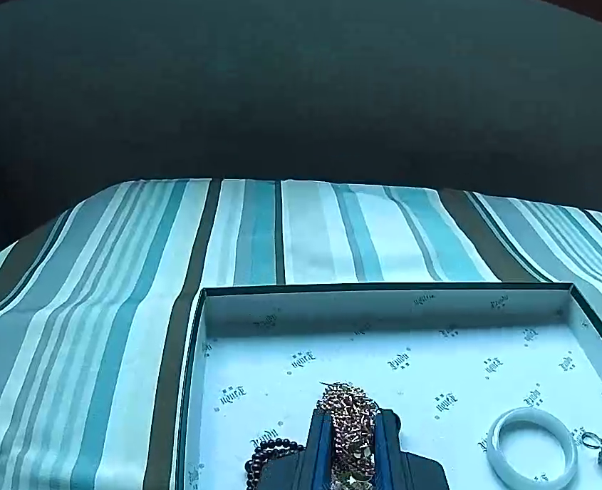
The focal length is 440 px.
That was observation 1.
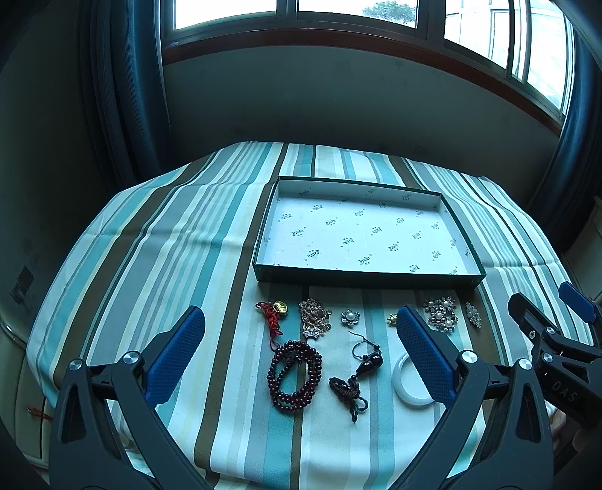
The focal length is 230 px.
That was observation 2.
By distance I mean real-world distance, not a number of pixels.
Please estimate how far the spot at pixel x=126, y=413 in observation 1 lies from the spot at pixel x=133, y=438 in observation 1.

2.2 cm

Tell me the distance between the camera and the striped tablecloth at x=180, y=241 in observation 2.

33.9 cm

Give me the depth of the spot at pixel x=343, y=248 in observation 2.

33.8 cm

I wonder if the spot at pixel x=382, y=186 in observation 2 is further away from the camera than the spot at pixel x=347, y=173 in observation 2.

no

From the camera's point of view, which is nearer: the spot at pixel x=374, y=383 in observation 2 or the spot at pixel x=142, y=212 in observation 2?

the spot at pixel x=374, y=383 in observation 2

